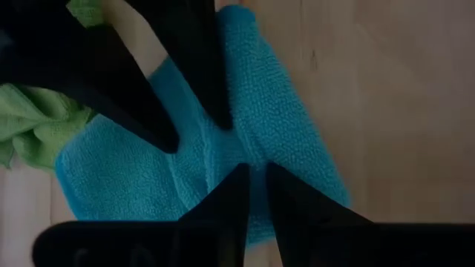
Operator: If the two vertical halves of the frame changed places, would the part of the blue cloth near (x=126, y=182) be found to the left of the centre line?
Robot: no
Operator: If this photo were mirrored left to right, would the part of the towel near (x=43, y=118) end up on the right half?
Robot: yes
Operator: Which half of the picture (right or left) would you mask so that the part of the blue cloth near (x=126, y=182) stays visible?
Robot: right
